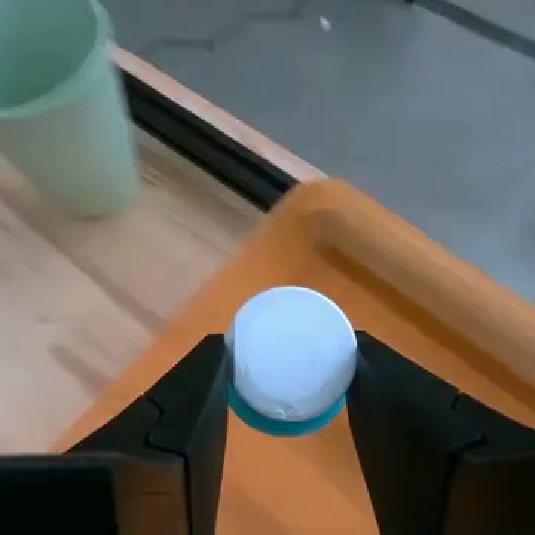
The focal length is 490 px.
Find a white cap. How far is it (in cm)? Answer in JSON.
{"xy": [290, 336], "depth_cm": 9.4}
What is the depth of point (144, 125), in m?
0.319
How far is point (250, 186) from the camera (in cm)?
28.2
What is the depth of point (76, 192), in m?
0.262
